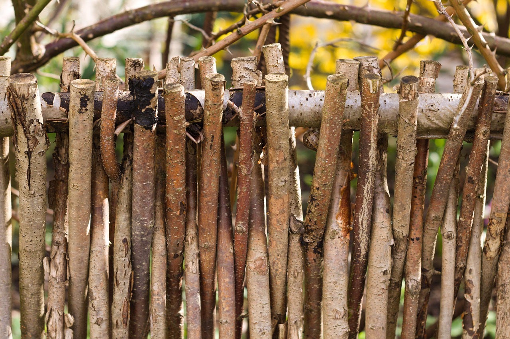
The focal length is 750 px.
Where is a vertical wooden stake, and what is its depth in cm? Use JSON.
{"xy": [338, 228], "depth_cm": 115.8}
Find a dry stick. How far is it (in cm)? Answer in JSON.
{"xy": [418, 220], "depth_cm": 117.6}
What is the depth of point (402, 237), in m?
1.169
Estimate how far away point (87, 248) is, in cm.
112.6
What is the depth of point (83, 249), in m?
1.122
